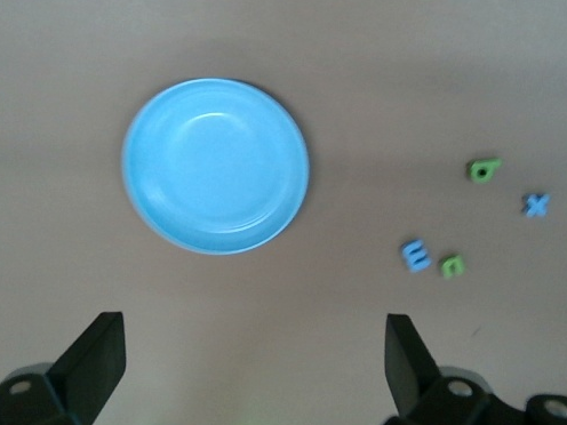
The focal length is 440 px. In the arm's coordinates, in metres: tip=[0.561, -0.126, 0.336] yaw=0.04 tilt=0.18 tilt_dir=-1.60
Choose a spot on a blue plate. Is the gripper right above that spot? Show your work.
Blue plate: pixel (216, 163)
Spot straight below the gripper: (276, 146)
Offset right in the picture ≈ -0.068 m
Offset up in the picture ≈ -0.019 m
Picture right, in the arm's axes = (cos(yaw), sin(yaw)) = (cos(0.04), sin(0.04)) = (0.999, 0.040)
Picture up, in the arm's axes = (-sin(yaw), cos(yaw)) = (-0.040, 0.999)
Move = offset right × picture right + offset up × picture up = -0.068 × (0.999, 0.040) + (-0.019) × (-0.040, 0.999) = (-0.067, -0.022) m
Goal = tip + move = (0.561, -0.126) + (-0.067, -0.022) = (0.494, -0.148) m
Length of the move = √((-0.067)² + (-0.022)²) = 0.071 m
Lined up (within 0.02 m)? 0.071 ≥ 0.02, so no
